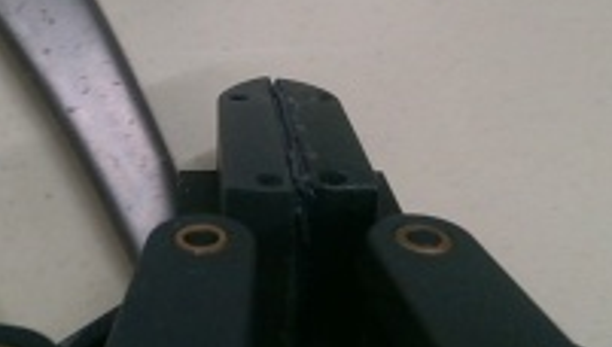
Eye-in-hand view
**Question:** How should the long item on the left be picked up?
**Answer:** Close the grip gently across its narrow width, since its smooth surface may slip.

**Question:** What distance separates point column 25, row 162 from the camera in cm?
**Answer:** 9.7

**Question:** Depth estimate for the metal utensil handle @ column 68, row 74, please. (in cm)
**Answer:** 10.0

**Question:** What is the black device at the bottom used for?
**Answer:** It is used for grasping and holding objects.

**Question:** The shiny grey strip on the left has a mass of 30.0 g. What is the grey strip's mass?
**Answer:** The grey strip's mass is 30.0 g.

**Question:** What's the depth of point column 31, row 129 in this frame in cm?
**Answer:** 9.9

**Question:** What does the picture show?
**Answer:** A black gripper with two brass-coloured rings points over a pale surface, with a curved, shiny grey strip lying to the left.

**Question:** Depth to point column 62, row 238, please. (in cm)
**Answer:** 9.6

